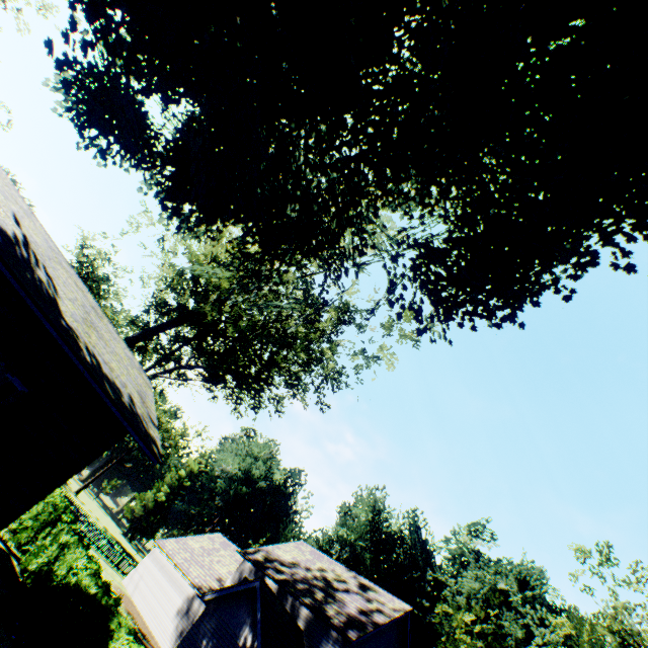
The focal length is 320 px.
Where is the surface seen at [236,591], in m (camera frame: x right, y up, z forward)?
(-4.74, -14.49, 17.53)

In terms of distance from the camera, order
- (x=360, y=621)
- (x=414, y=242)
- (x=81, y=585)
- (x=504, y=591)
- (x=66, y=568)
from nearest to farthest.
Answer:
(x=414, y=242)
(x=81, y=585)
(x=66, y=568)
(x=360, y=621)
(x=504, y=591)

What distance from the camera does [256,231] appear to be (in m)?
11.9

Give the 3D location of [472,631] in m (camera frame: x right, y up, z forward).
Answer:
(20.62, -42.71, 45.03)

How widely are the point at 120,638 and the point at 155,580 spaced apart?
79.7 feet

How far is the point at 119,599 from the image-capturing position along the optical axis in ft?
33.4

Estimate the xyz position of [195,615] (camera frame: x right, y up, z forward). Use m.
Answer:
(-9.05, -20.57, 22.89)

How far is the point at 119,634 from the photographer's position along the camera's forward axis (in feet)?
27.2

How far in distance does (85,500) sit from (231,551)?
43.8 m

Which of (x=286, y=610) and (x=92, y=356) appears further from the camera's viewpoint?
(x=286, y=610)

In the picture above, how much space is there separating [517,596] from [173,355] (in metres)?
59.0

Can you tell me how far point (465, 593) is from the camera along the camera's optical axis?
4956cm

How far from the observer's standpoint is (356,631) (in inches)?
739

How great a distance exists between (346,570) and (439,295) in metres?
27.6

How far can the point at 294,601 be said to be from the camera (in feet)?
69.4

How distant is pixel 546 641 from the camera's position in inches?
1640

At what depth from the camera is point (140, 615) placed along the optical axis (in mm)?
24016

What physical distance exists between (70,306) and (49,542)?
36.7ft

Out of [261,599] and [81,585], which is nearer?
[81,585]

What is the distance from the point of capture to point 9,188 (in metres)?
9.59

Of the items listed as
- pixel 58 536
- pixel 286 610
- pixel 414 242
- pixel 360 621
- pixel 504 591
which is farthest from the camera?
pixel 504 591

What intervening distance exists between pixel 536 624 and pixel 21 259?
69.2m

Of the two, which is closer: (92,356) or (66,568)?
(92,356)
